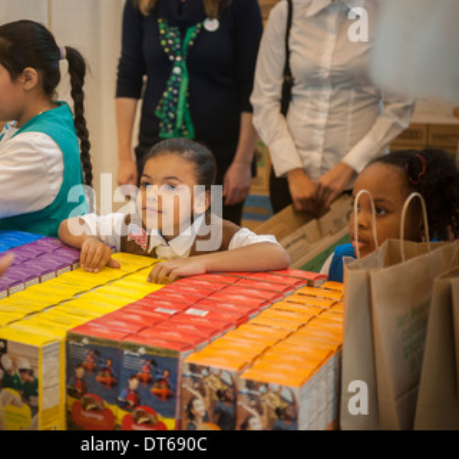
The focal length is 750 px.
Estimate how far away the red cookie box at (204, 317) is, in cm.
147.4
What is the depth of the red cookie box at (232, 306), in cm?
155.6
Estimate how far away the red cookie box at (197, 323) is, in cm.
143.2
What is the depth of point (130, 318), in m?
1.430
